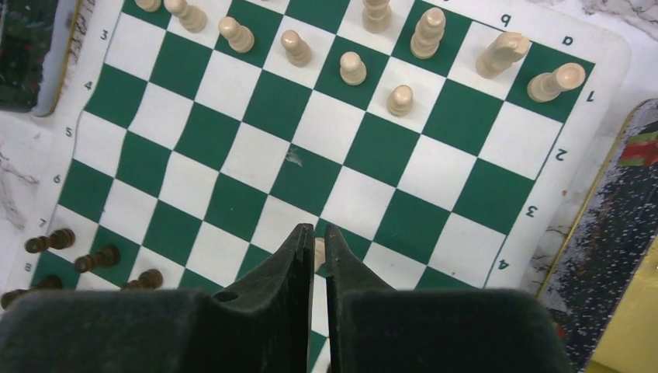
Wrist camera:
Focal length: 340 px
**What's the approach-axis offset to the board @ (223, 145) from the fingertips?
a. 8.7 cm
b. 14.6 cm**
a. 8.7 cm

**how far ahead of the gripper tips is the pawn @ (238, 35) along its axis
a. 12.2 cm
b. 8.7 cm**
a. 12.2 cm

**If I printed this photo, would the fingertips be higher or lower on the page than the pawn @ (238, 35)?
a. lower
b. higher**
a. lower

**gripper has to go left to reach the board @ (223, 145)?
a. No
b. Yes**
b. Yes

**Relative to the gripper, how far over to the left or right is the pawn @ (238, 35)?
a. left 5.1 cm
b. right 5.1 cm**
a. left 5.1 cm

